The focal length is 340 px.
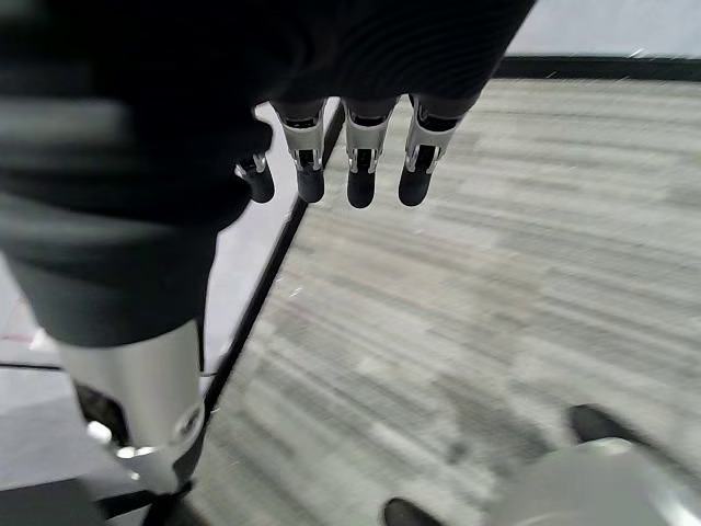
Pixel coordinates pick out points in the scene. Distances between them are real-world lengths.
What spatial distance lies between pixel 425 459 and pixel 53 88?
0.665 m

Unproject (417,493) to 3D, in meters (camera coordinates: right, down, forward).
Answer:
(0.139, 0.355, 0.577)

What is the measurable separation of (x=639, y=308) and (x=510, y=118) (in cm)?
44.3

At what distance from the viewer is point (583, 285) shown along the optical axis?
574 millimetres

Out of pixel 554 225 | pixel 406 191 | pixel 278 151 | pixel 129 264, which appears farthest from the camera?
pixel 278 151

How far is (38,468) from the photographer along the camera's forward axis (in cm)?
54.4

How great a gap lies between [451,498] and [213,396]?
53.2 centimetres

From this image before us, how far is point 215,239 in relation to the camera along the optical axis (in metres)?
0.073

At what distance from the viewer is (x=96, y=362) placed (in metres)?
0.065

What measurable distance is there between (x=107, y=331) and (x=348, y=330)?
2.267 ft

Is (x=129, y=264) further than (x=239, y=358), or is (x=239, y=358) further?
(x=239, y=358)

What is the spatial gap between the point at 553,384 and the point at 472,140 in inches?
20.30

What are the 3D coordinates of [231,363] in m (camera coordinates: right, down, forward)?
(-0.239, 0.196, 0.810)

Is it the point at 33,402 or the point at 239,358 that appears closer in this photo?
the point at 33,402

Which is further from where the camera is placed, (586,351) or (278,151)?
(278,151)

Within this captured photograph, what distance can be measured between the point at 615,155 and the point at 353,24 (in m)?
0.761

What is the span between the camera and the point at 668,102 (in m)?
0.600

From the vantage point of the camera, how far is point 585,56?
0.613 m

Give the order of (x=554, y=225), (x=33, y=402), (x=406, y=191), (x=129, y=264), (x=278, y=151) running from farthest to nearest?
1. (x=278, y=151)
2. (x=554, y=225)
3. (x=33, y=402)
4. (x=406, y=191)
5. (x=129, y=264)

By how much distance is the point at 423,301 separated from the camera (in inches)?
27.08

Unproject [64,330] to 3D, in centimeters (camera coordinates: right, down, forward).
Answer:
(-4.9, 0.9, 6.3)

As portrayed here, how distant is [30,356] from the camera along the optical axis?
49.0cm

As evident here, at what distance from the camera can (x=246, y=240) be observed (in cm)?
73.9
